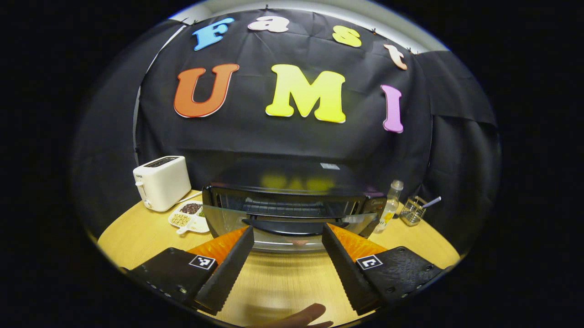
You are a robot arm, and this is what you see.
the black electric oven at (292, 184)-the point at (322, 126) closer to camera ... The black electric oven at (292, 184)
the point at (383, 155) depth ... 615 millimeters
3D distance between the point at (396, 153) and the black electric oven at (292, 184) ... 683 millimeters
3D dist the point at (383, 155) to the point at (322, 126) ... 358 millimeters
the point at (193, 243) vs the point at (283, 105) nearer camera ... The point at (193, 243)
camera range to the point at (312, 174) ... 304 millimeters
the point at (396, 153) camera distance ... 619 millimeters
